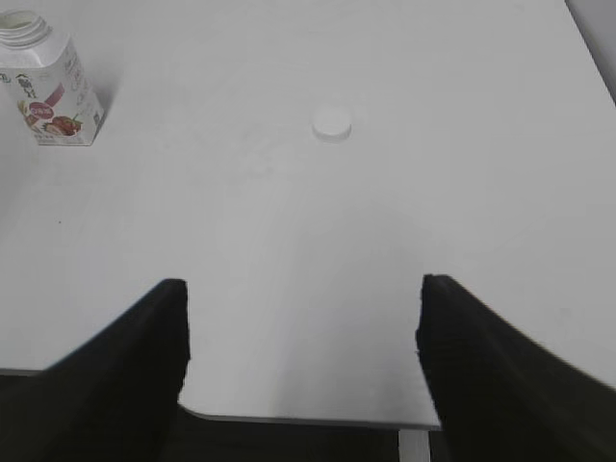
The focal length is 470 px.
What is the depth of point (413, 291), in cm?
37.9
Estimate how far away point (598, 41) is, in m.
0.558
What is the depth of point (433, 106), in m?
0.504
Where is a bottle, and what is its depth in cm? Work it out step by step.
Pixel: (41, 71)
Opposite edges: (11, 94), (80, 63)
Apparent span = sqrt((80 - 11)^2 + (94 - 63)^2) = 76 px
True span ≈ 6.4 cm
Distance = focal length * true span / apparent span = 470 * 6.4 / 76 = 39.6 cm
